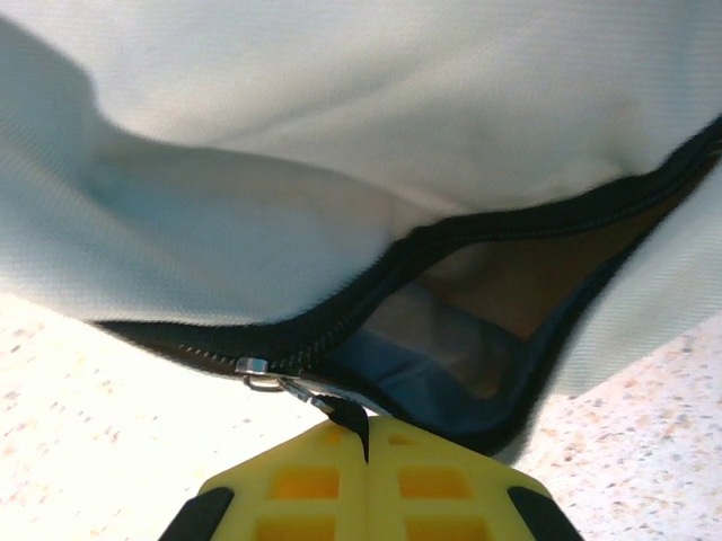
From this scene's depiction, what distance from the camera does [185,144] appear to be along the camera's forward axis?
0.131m

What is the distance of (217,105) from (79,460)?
0.496 feet

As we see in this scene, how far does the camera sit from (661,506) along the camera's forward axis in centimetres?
17.5

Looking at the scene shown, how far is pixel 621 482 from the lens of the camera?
0.565 feet

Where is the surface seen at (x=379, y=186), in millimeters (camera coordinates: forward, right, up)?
(140, 5, 28)

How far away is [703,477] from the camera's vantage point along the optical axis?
0.171 metres

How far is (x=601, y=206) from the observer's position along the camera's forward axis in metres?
0.141

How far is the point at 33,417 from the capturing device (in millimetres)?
171

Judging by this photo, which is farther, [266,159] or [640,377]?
[640,377]

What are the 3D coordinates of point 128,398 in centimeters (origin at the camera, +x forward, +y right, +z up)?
(16.7, -9.0, -4.7)

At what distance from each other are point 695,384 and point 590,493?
5.8cm

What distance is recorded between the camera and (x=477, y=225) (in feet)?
0.471

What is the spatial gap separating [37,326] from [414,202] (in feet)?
0.471

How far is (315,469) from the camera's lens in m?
0.071

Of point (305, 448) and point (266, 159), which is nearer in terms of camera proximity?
point (305, 448)

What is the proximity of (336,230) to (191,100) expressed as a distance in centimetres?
5.5

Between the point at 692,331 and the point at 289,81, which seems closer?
the point at 289,81
